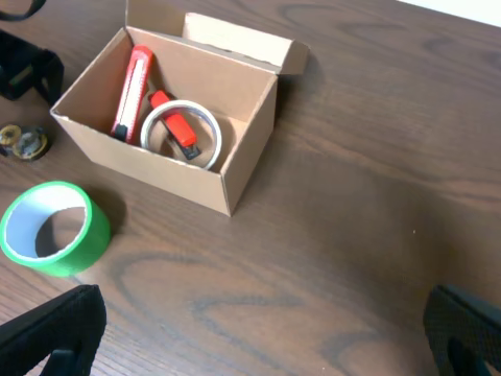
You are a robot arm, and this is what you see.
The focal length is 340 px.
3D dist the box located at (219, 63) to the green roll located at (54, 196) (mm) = 234
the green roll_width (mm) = 100
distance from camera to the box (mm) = 380
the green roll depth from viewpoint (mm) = 368
